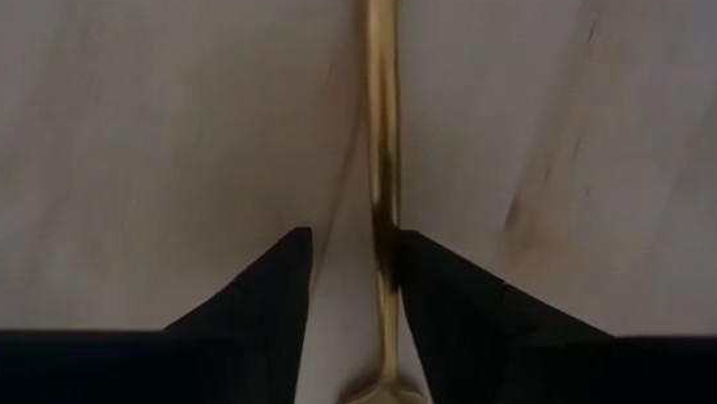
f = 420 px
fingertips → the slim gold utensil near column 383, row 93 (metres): 0.041
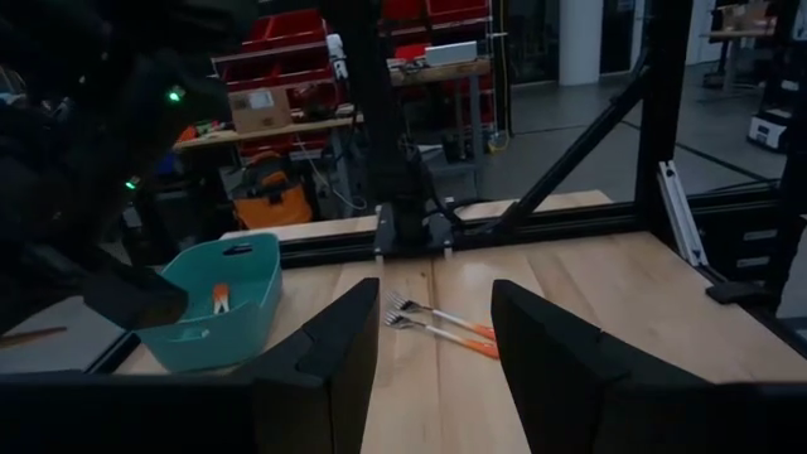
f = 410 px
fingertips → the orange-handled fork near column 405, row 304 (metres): 0.421
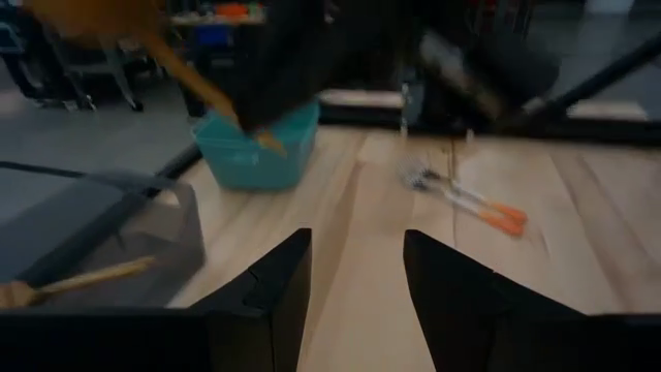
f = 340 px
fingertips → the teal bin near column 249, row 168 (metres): 0.338
